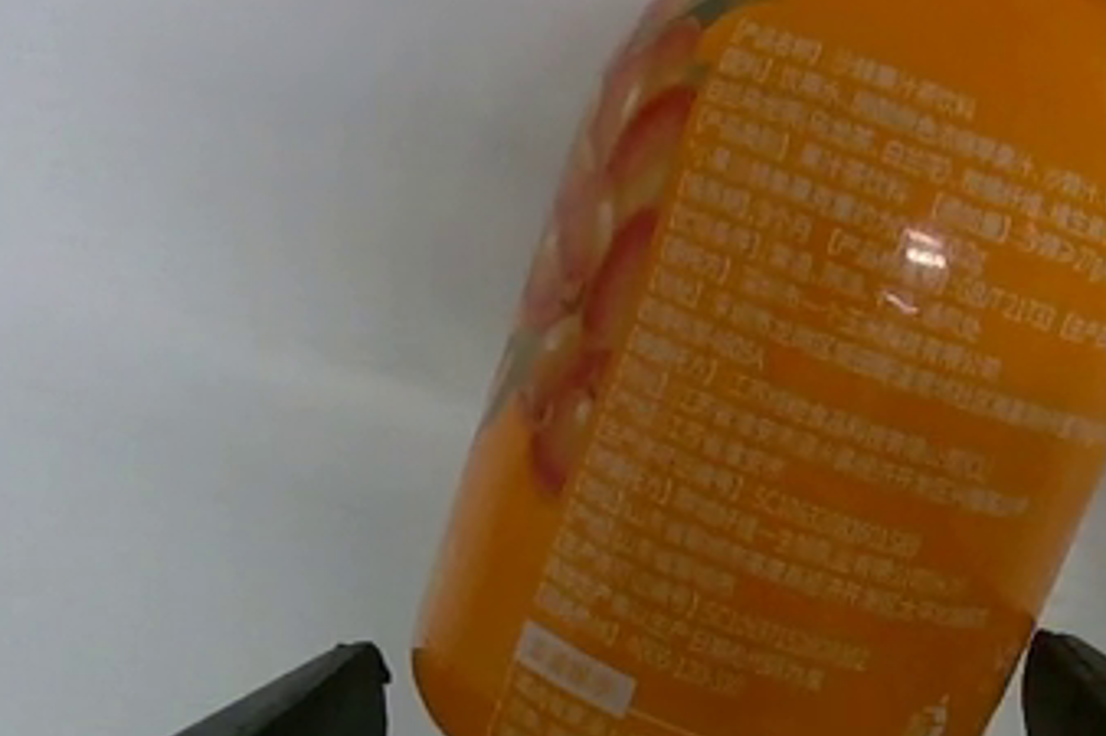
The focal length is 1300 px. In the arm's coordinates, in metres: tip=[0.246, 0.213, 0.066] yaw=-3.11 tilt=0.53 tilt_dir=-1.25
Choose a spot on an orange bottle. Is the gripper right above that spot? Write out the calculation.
Orange bottle: at (855, 269)
Going straight down, the gripper lands at: (703, 667)
Gap right in the image ≈ 0.019 m
Gap up in the image ≈ 0.050 m
Image right, in the arm's axes = (cos(yaw), sin(yaw)) = (cos(-3.11), sin(-3.11)) = (-1.000, -0.032)
Image up, in the arm's axes = (-sin(yaw), cos(yaw)) = (0.032, -1.000)
Move = gap right × image right + gap up × image up = 0.019 × (-1.000, -0.032) + 0.050 × (0.032, -1.000) = (-0.017, -0.051) m
Goal = tip + move = (0.246, 0.213) + (-0.017, -0.051) = (0.229, 0.162) m
Length of the move = √((-0.017)² + (-0.051)²) = 0.054 m
Lined up (within 0.02 m)? 0.054 ≥ 0.02, so no
